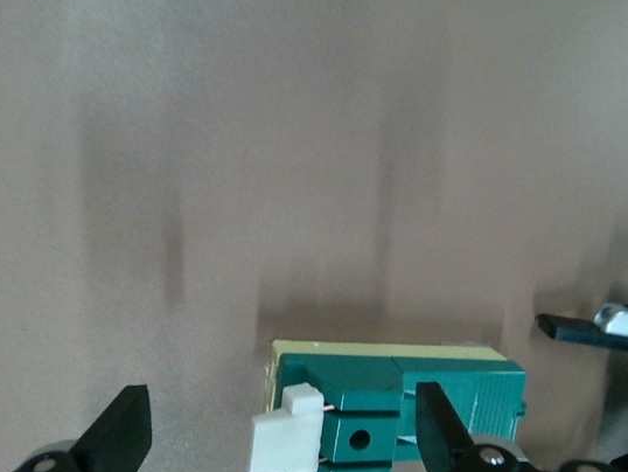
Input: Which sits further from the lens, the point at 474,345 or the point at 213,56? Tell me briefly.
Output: It's the point at 474,345.
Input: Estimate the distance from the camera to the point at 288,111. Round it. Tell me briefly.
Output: The depth is 20 cm.
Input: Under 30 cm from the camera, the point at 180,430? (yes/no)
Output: Yes.
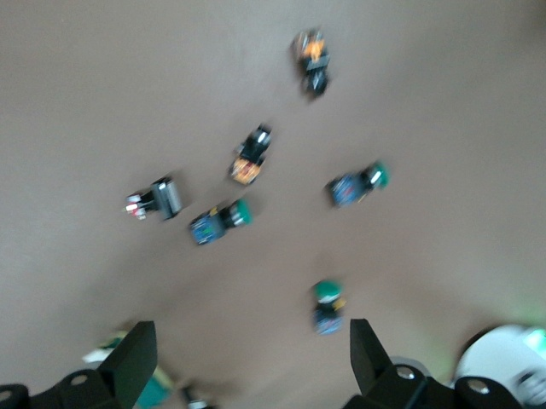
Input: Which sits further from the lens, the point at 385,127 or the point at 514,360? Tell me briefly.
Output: It's the point at 514,360.
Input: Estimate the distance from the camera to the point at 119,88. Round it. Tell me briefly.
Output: The depth is 40 cm.
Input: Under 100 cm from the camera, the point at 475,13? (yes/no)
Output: Yes.
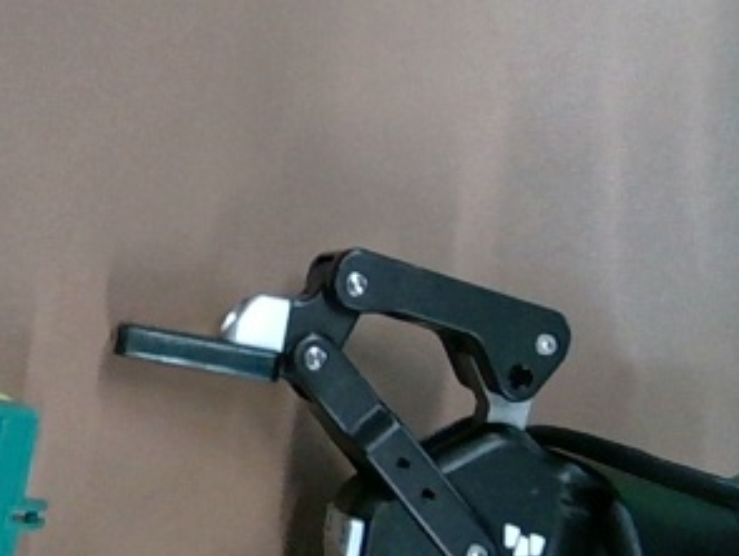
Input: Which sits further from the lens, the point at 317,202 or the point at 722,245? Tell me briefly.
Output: It's the point at 722,245.
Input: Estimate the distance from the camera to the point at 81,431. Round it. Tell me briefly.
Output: The depth is 23 cm.
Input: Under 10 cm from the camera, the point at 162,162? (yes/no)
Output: No.
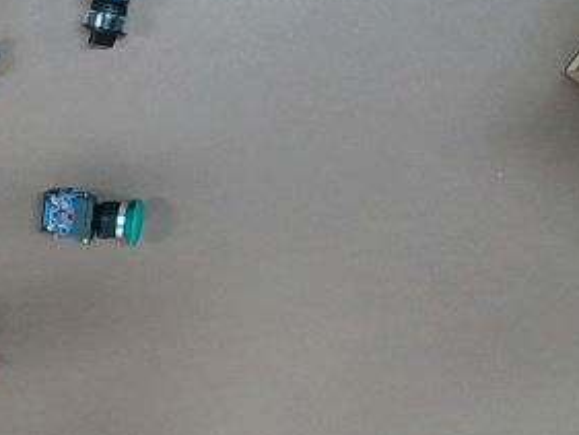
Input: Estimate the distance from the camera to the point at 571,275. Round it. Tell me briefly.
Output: The depth is 71 cm.
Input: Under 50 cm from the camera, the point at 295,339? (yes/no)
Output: No.
